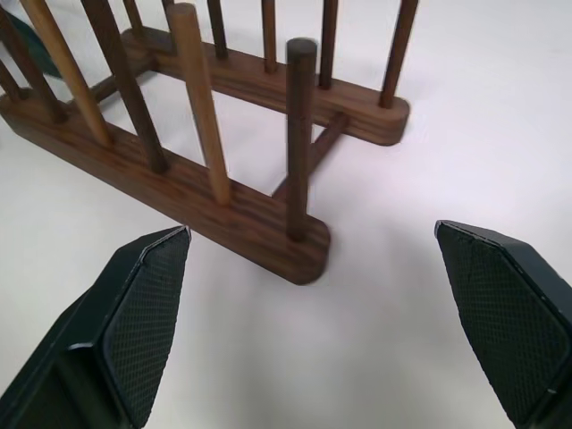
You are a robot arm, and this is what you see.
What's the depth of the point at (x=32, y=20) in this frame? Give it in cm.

The point at (x=32, y=20) sits about 15.0cm away.

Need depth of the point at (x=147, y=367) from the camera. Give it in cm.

About 7.2cm from the camera.

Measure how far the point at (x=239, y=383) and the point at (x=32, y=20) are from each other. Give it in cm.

The distance is about 17.4cm.

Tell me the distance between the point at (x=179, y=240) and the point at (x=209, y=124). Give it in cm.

Around 5.3cm.

